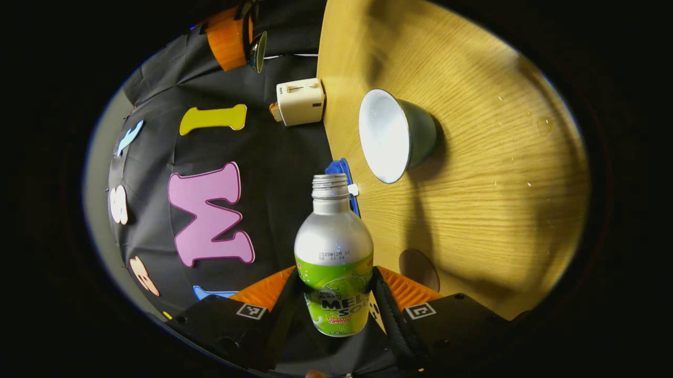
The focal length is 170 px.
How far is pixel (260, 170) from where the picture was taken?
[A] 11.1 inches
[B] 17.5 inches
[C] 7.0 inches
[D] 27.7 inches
B
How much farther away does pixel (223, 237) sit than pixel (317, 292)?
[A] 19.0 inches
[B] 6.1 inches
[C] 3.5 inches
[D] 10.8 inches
D
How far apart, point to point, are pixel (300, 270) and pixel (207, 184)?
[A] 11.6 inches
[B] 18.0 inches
B
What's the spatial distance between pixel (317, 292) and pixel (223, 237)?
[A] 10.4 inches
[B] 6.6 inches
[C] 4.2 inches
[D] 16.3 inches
D
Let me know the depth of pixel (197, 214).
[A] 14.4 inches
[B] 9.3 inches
A
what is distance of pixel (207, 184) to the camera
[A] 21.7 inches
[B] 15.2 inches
B
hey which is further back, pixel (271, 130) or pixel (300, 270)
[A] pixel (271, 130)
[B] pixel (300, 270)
A
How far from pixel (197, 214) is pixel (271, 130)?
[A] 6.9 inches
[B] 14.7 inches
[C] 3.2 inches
B
